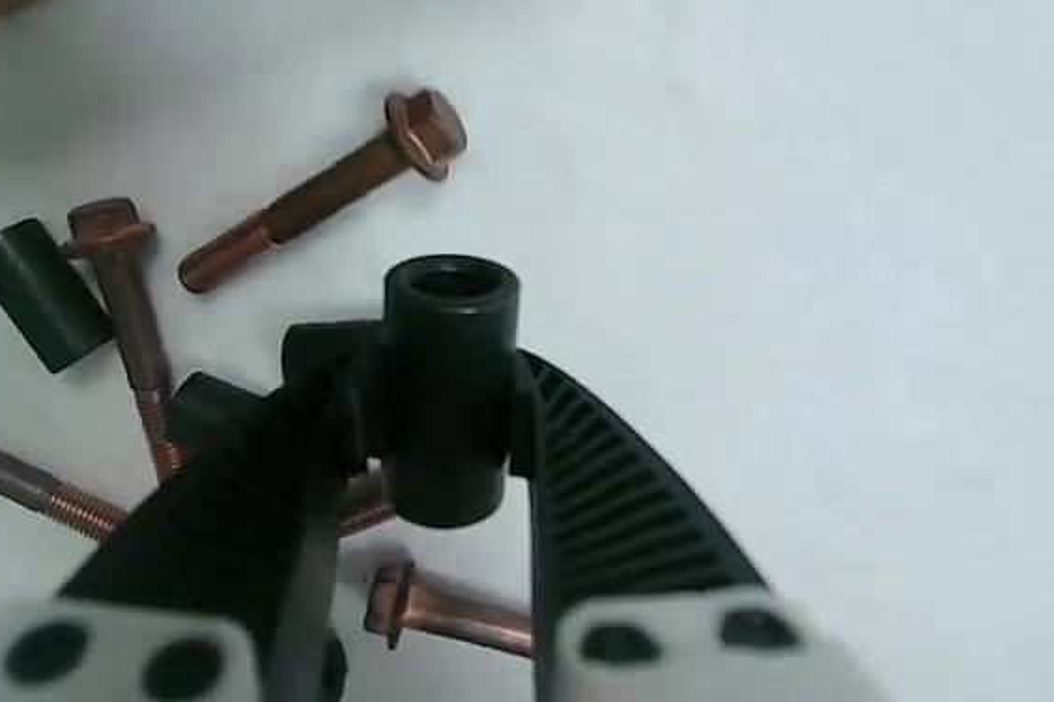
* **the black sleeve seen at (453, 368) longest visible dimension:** 4 cm
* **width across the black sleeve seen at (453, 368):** 2 cm
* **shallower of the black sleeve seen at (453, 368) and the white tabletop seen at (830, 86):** The black sleeve
